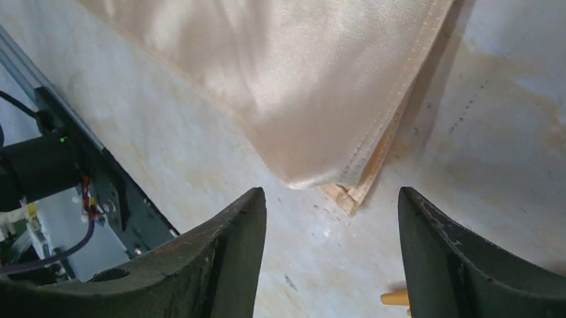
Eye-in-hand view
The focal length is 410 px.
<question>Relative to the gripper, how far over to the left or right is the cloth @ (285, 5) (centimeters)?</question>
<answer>2.0 cm left</answer>
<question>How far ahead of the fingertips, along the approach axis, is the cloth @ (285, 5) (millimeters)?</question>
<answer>roughly 73 mm</answer>
